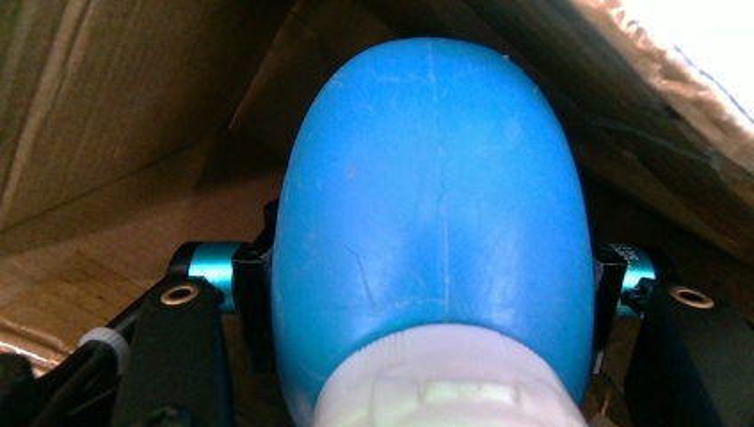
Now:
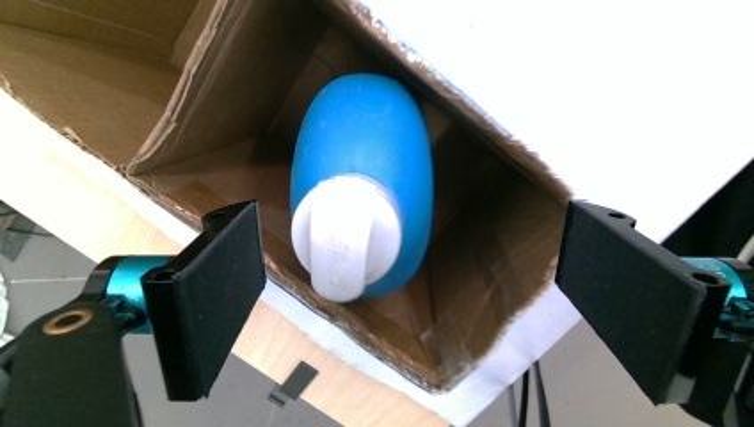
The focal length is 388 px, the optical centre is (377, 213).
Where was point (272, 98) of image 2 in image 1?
[232, 80]
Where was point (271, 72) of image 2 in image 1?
[224, 36]
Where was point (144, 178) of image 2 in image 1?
out of view
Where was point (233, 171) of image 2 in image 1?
[165, 212]
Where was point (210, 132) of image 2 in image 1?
[109, 151]
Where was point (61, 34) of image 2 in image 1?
out of view
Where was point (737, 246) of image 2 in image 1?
out of view
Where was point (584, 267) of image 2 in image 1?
on the gripper
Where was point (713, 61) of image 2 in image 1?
out of view
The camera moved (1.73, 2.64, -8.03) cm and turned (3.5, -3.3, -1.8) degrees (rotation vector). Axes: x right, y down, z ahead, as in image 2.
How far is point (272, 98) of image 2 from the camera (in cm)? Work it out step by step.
Same point in image 1: (232, 80)
Lens distortion: small
With the camera's turn undone = (232, 80) rotated by (-3.5, 3.3, 1.8) degrees = (263, 104)
Disparity in x = 263 - 272 = -9 px, too small to triangulate
Depth by eye ≈ 24.9 cm
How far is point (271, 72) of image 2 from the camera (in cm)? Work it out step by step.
Same point in image 1: (224, 36)
Lens distortion: small
With the camera's turn undone = (224, 36) rotated by (-3.5, 3.3, 1.8) degrees = (258, 63)
Disparity in x = 258 - 271 = -13 px
Pixels from centre = 258 - 377 = -119 px
Depth = (focal length × move right - pixels from centre × move ahead) / disparity = (388 × 1.73 - (-119) × (-8.03)) / (-13) = (671.24 - 955.57) / (-13) = -284.33 / (-13) = 21.9 cm
